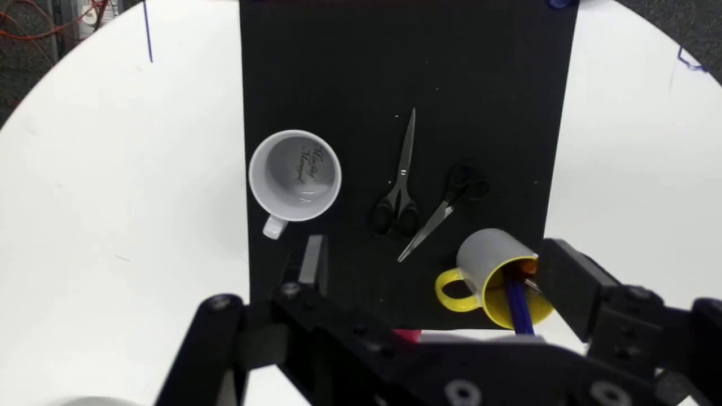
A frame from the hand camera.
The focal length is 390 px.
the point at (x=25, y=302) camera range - 51 cm.
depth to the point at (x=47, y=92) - 45 cm.
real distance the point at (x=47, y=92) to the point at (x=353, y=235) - 39 cm.
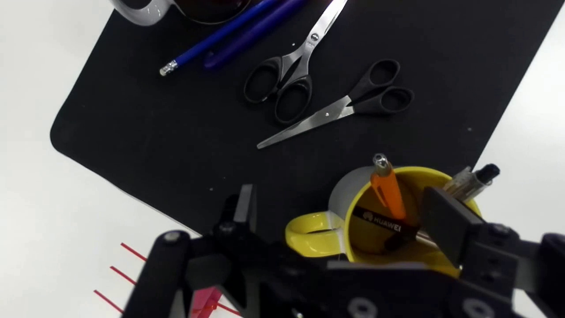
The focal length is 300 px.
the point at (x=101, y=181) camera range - 29 cm.
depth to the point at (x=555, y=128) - 27 cm.
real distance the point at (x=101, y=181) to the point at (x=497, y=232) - 31 cm.
